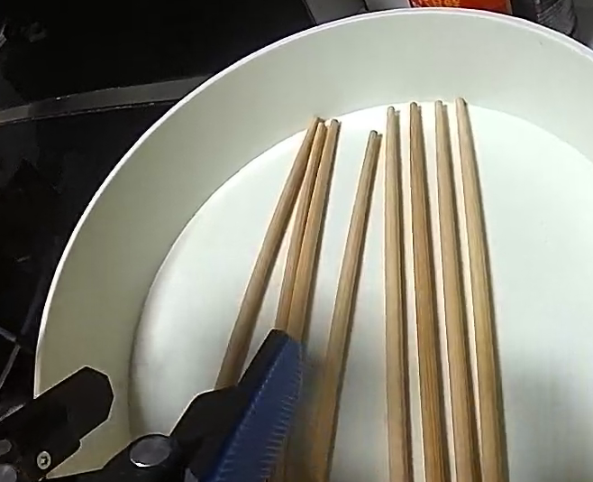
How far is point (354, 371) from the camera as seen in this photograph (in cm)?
23.0

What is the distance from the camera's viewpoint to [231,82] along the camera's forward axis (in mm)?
299

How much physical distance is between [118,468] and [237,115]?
255 mm

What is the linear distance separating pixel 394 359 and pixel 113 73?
418 millimetres

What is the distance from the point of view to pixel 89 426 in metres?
0.159

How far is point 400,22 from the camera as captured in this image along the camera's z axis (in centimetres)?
26.3

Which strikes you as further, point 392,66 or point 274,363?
point 392,66

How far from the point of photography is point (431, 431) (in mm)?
198

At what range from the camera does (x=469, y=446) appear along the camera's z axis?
7.44 inches

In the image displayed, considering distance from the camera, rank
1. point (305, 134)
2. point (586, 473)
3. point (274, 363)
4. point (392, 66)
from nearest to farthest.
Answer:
point (274, 363)
point (586, 473)
point (392, 66)
point (305, 134)

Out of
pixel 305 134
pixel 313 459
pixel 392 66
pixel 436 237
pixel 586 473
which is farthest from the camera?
pixel 305 134

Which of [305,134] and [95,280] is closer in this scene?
[95,280]

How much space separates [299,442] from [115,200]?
160 millimetres

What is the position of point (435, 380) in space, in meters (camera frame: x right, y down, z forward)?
(0.053, 0.055, 0.210)

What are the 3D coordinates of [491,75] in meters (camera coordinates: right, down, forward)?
(0.094, -0.082, 0.253)

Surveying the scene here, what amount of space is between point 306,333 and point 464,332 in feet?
0.237

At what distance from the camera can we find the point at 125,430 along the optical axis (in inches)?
10.43

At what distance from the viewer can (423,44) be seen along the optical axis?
0.266 metres

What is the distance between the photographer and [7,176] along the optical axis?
40.2 cm

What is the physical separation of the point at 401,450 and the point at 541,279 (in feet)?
0.297

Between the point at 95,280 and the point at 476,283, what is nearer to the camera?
the point at 476,283

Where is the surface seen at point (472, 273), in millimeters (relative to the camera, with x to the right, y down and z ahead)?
(74, 14, 226)

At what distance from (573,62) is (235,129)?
18.9 centimetres
